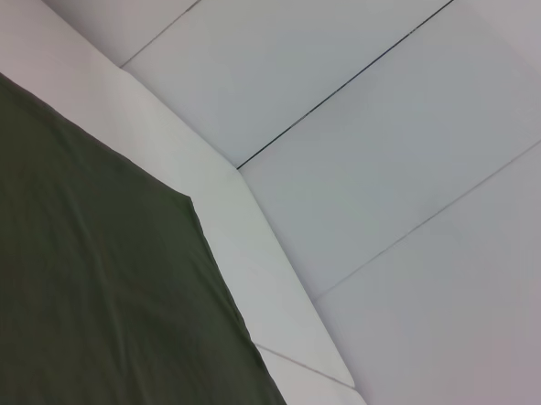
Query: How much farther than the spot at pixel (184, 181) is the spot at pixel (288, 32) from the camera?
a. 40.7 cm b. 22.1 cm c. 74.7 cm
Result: b
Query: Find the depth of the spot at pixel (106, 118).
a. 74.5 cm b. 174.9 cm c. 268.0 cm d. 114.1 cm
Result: a
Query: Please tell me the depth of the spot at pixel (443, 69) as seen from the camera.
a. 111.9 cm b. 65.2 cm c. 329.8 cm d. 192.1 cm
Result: a
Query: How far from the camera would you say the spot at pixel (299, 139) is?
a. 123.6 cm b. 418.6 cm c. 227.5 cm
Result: a
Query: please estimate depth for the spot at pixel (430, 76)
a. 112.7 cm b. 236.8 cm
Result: a
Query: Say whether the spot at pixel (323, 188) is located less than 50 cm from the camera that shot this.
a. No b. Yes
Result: a
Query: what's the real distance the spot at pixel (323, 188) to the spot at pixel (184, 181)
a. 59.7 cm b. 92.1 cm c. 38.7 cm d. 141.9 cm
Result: c
